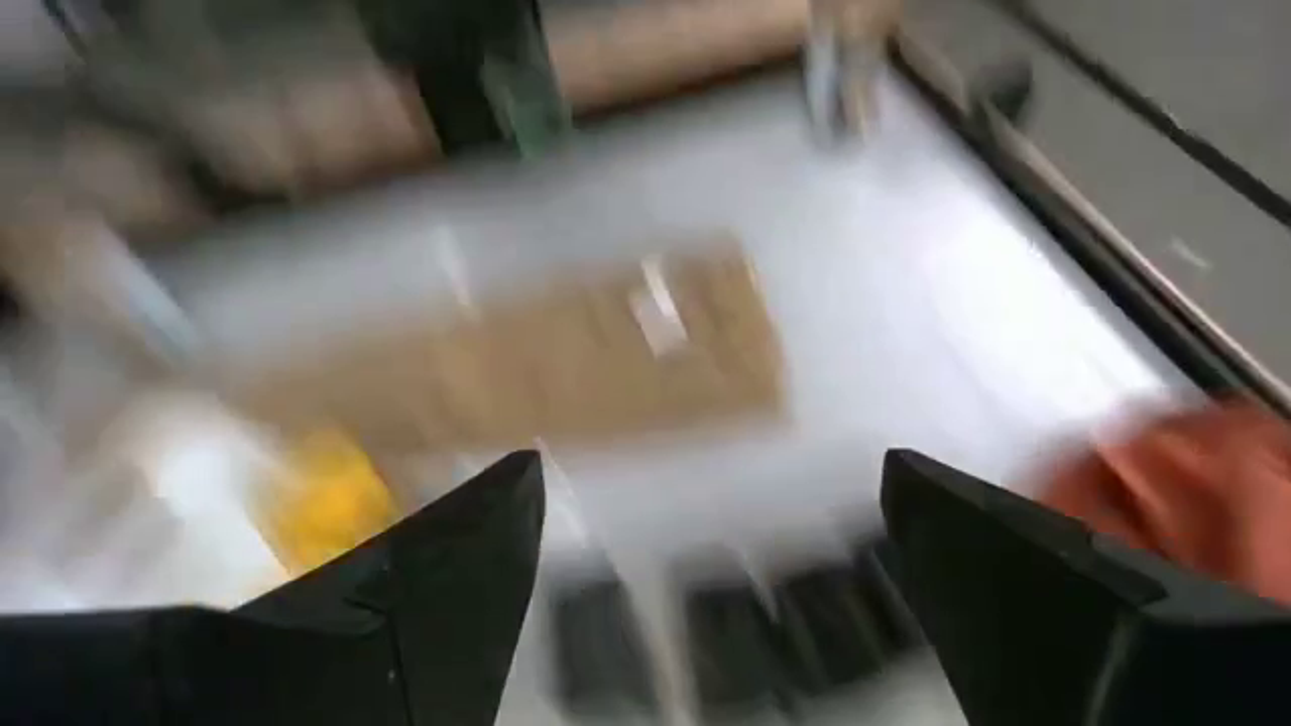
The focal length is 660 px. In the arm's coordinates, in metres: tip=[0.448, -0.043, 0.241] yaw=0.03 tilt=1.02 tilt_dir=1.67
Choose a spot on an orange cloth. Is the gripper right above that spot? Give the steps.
Orange cloth: pixel (1181, 491)
Spot straight below the gripper: (734, 684)
Error right in the picture: about 0.203 m
Error up in the picture: about 0.081 m
Picture right, in the arm's axes = (cos(yaw), sin(yaw)) = (cos(0.03), sin(0.03)) = (1.000, 0.030)
Picture up, in the arm's axes = (-sin(yaw), cos(yaw)) = (-0.030, 1.000)
Move = error right * picture right + error up * picture up = 0.203 * (1.000, 0.030) + 0.081 * (-0.030, 1.000) = (0.201, 0.087) m
Goal = tip + move = (0.448, -0.043) + (0.201, 0.087) = (0.649, 0.044) m
Distance to move = sqrt(0.201^2 + 0.087^2) = 0.219 m
Lined up (within 0.02 m)? 0.219 >= 0.02, so no
